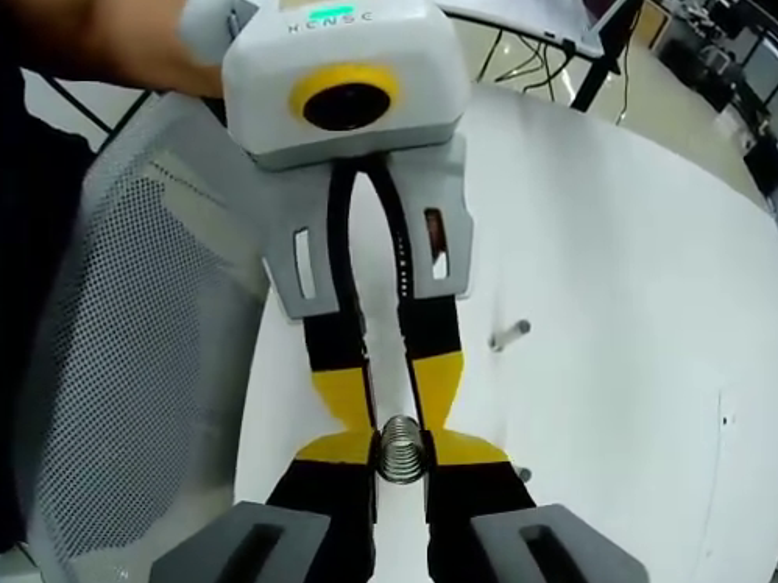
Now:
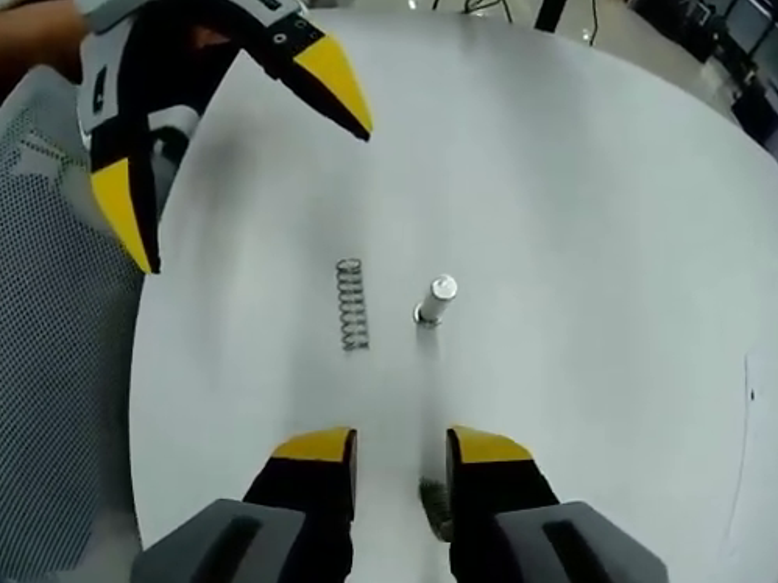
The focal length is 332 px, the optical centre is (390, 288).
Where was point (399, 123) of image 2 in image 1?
[478, 197]
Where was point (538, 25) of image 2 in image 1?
[574, 105]
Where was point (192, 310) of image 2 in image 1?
hidden
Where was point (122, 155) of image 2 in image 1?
moved
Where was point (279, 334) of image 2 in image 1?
[396, 349]
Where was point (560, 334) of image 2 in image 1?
[581, 360]
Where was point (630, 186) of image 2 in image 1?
[638, 254]
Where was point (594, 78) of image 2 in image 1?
[620, 157]
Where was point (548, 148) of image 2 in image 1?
[580, 224]
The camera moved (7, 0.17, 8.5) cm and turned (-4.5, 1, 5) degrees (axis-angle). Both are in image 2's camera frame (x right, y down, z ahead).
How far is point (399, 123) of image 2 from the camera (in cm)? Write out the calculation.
Same point in image 1: (478, 197)
Lens distortion: too large to triangulate
Estimated depth ≈ 24.2 cm
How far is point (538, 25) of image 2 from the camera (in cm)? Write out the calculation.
Same point in image 1: (574, 105)
Lens distortion: too large to triangulate
Estimated depth ≈ 37.6 cm
